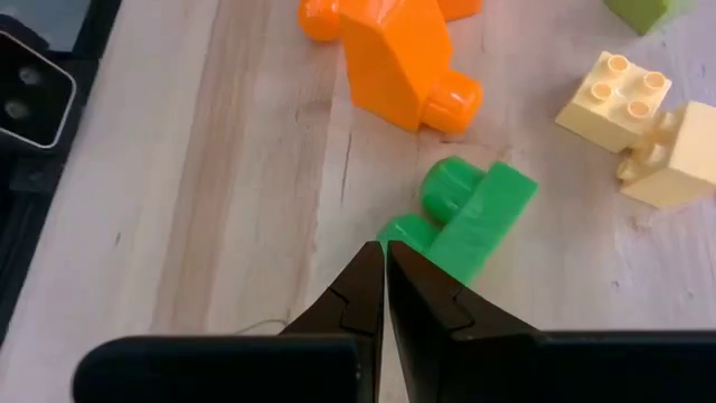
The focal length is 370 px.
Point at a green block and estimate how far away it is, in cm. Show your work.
Pixel: (473, 200)
Endpoints: (422, 187), (498, 244)
Span in the image = √((498 - 422)² + (244 - 187)²) = 95 px
True span ≈ 3.8 cm
Distance = focal length × true span / span in the image = 370 × 3.8 / 95 = 14.8 cm
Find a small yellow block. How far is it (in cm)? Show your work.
Pixel: (608, 113)
Endpoints: (582, 85), (653, 120)
Span in the image = √((653 - 582)² + (120 - 85)²) = 79 px
True span ≈ 3.2 cm
Distance = focal length × true span / span in the image = 370 × 3.2 / 79 = 15.0 cm
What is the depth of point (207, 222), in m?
0.177
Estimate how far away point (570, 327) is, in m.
0.150
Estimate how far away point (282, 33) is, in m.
0.206
